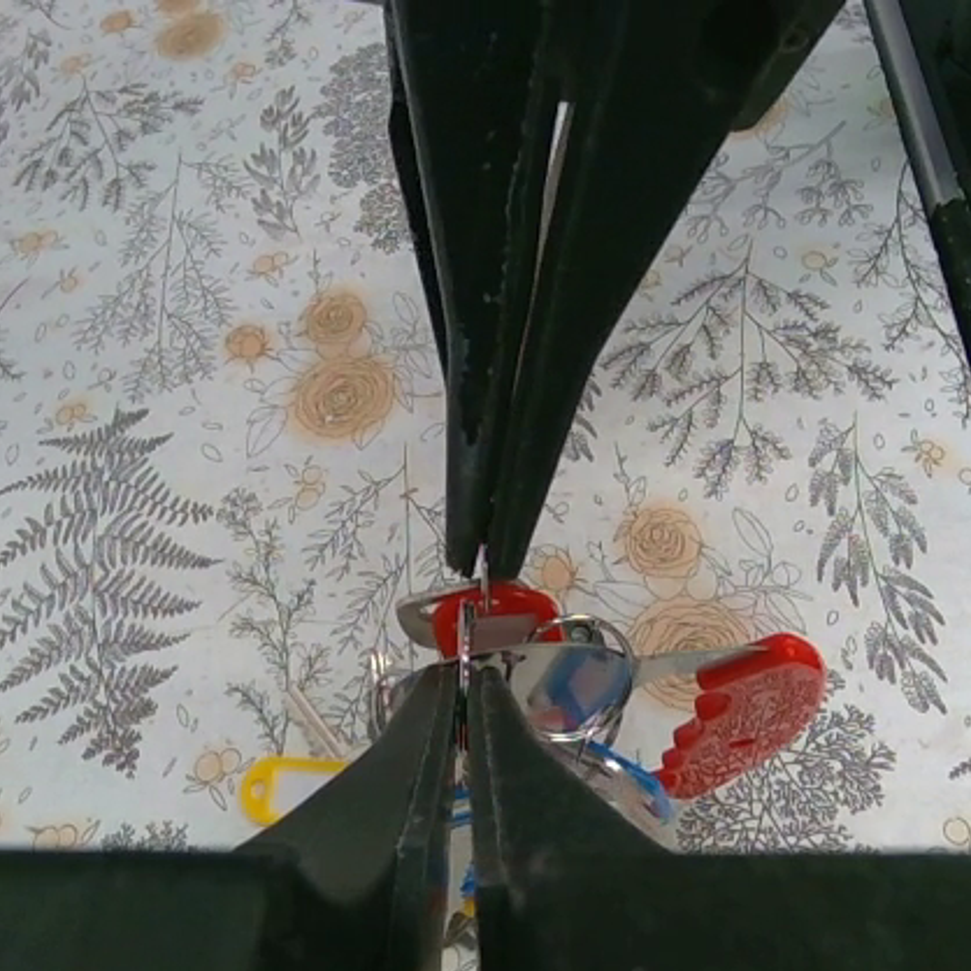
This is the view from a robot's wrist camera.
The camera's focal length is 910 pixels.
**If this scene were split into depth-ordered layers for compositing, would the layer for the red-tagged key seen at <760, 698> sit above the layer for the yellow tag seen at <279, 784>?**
yes

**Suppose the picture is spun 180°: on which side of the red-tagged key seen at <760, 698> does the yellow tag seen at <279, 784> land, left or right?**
right

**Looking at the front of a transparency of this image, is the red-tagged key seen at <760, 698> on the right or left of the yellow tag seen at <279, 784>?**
right

